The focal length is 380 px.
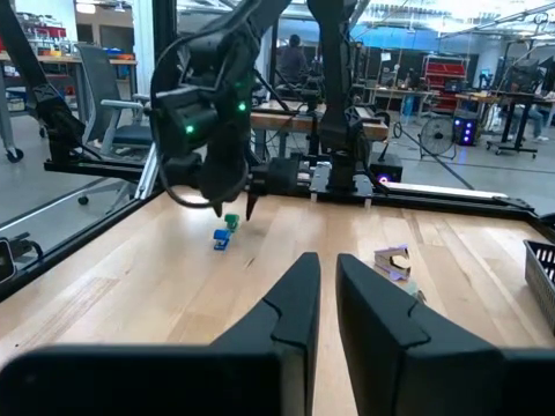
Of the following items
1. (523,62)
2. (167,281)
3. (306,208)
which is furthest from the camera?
(523,62)

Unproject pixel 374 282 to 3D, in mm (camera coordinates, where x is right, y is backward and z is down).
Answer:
(22, -83, 17)

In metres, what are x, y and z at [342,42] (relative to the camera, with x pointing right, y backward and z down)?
(0.110, -0.621, -0.278)

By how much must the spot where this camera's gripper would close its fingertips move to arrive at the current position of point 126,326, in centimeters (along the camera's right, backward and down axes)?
(-16.0, -25.7, 9.5)

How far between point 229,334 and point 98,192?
3.251 m

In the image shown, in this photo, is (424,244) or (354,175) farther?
(354,175)

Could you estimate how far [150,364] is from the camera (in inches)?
1.36

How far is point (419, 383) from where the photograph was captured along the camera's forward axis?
2.10 inches

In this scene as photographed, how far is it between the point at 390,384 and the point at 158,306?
0.370 m

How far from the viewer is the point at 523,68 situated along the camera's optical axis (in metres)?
4.164

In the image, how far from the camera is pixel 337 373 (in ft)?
1.049

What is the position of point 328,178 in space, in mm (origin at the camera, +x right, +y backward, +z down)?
(107, -773, -61)

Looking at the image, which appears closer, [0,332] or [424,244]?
[0,332]

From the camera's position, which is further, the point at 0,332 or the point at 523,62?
the point at 523,62

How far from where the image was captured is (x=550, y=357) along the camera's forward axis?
3.3 cm

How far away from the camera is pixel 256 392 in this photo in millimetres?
34

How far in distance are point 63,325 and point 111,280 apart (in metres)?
0.084

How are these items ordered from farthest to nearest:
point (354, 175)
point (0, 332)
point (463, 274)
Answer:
point (354, 175), point (463, 274), point (0, 332)

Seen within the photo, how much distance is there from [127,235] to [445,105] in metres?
4.670

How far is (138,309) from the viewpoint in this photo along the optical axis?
0.394 metres

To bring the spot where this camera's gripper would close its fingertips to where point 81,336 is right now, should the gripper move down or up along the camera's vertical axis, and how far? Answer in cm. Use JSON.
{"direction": "down", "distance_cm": 9.9}

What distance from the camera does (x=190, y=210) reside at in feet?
2.193

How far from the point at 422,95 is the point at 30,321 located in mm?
4534

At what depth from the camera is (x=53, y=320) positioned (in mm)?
369

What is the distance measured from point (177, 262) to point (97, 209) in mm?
2441

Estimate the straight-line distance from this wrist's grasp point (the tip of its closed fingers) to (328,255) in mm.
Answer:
429

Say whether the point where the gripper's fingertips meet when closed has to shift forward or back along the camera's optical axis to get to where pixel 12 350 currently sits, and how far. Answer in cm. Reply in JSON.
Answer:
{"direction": "forward", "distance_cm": 22.1}
